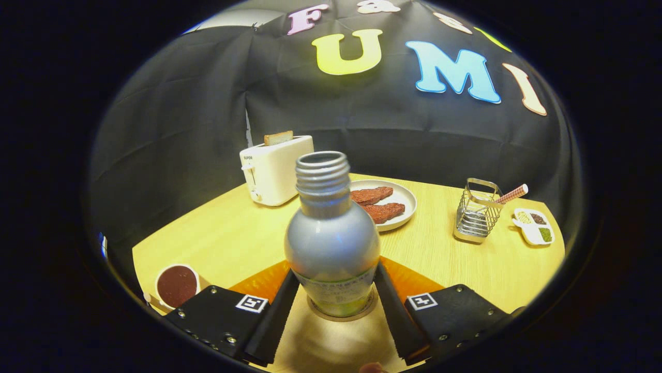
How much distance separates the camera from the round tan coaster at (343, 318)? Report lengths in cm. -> 13.5 cm.
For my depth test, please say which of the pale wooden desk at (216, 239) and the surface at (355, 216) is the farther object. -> The pale wooden desk at (216, 239).
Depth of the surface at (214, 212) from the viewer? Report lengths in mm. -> 408 mm.
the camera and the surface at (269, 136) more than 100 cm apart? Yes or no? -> No.
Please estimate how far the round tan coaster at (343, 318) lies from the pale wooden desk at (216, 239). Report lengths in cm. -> 31.5 cm.
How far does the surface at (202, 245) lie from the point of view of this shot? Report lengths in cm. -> 26.8 cm.
